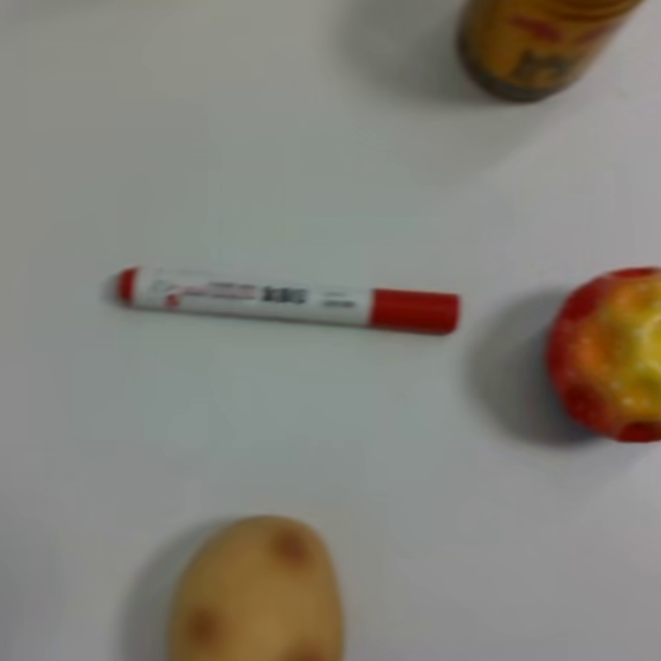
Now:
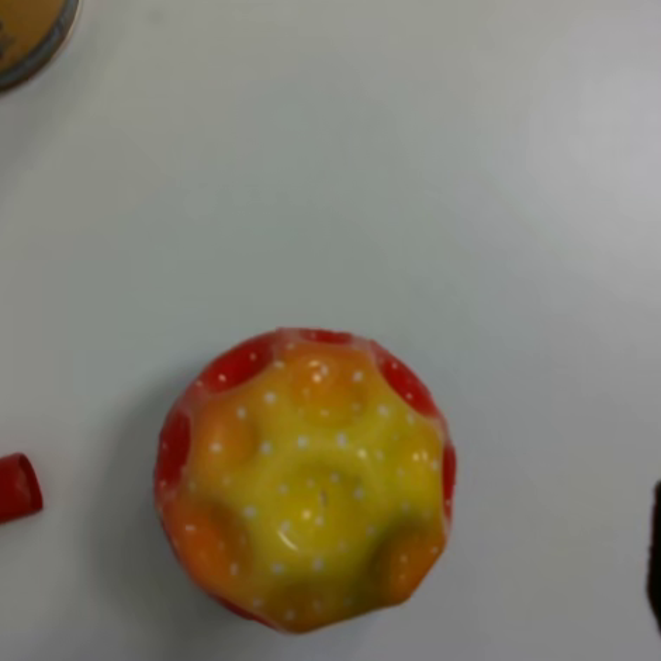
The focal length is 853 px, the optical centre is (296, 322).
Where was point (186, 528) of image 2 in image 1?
[583, 340]
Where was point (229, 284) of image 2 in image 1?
[599, 251]
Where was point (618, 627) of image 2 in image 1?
out of view
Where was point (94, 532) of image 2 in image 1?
[474, 357]
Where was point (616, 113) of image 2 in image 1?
out of view
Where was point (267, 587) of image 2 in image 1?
[633, 374]
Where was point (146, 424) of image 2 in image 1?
[525, 309]
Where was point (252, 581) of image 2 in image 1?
[624, 369]
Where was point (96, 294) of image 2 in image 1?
[521, 228]
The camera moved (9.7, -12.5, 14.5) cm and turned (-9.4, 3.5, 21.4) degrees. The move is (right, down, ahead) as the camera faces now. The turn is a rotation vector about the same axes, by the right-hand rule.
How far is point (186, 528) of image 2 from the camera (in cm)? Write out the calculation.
In image 1: (583, 340)
Lens distortion: small
Without the rotation = (583, 340) rotated by (9.4, -3.5, -21.4) degrees = (493, 106)
Parallax in y = 106 − 528 = -422 px
Pixels from centre = 106 − 322 = -216 px
Depth = (focal length × move down − pixels from centre × move ahead) ÷ parallax = (853 × (-12.5) − (-216) × 14.5) ÷ (-422) = (-10662.5 − (-3132)) ÷ (-422) = -7530.5 ÷ (-422) = 17.8 cm
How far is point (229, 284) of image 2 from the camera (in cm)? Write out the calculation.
In image 1: (599, 251)
Lens distortion: small
Without the rotation = (599, 251) rotated by (9.4, -3.5, -21.4) degrees = (479, 13)
Parallax in y = 13 − 284 = -271 px
Pixels from centre = 13 − 322 = -309 px
Depth = (focal length × move down − pixels from centre × move ahead) ÷ parallax = (853 × (-12.5) − (-309) × 14.5) ÷ (-271) = (-10662.5 − (-4480.5)) ÷ (-271) = -6182 ÷ (-271) = 22.8 cm
